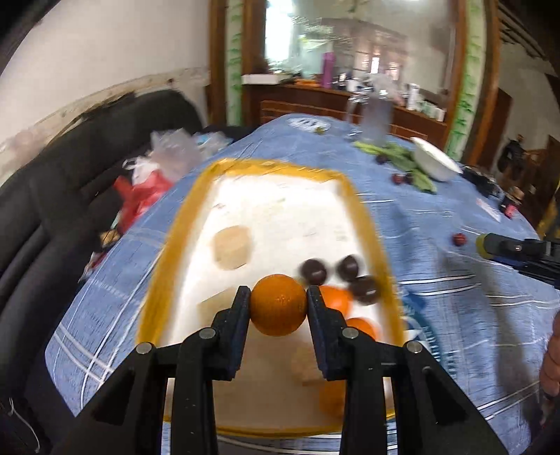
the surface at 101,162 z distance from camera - 24.2 in.
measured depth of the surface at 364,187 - 13.2 in.
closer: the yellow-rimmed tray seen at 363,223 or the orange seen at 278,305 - The orange.
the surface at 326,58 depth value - 32.7 in.
